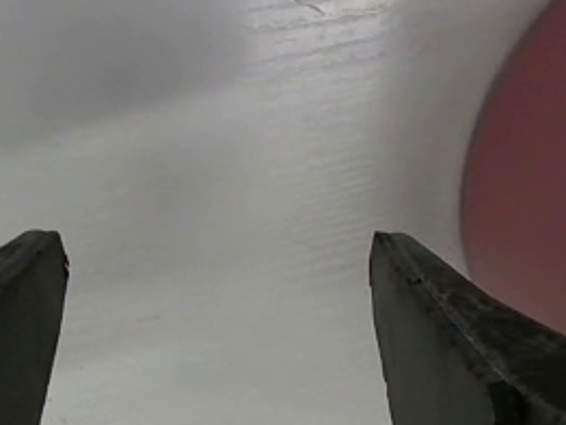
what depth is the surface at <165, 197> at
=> 20.0 cm
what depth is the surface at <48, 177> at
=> 19.0 cm
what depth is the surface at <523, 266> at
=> 19.4 cm
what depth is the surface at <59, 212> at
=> 19.5 cm
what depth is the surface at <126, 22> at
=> 17.6 cm
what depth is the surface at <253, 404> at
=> 24.0 cm
